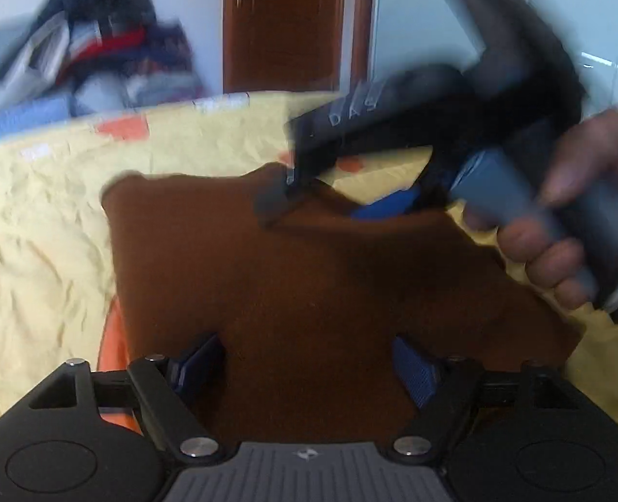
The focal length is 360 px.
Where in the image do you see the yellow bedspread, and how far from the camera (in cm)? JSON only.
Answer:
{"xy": [11, 241], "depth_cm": 24.1}

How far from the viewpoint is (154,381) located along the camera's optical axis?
0.271ft

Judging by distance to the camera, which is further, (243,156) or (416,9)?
(416,9)

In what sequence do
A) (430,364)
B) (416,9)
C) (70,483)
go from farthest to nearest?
1. (416,9)
2. (430,364)
3. (70,483)

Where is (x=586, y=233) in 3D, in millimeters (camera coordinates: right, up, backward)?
(116, 7, -119)

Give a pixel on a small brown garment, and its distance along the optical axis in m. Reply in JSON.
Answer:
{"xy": [312, 280], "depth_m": 0.169}

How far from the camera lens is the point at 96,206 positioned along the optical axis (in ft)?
0.966

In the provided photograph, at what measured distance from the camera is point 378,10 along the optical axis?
49.34 inches

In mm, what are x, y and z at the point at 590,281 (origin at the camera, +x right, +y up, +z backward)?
(125, -13, -125)

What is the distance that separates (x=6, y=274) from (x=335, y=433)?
0.264 metres

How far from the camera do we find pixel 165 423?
0.065m

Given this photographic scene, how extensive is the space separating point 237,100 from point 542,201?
593mm

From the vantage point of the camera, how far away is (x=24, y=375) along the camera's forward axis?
0.478 feet

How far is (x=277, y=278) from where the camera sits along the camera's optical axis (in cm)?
17.1

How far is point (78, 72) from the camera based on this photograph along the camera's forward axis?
1399mm

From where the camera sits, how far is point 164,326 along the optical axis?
0.483 feet

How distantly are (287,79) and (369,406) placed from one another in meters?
2.630

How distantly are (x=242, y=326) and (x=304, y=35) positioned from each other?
103.83 inches

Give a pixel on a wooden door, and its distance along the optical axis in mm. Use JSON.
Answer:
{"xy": [293, 8], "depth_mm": 2116}

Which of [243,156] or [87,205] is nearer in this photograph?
[87,205]
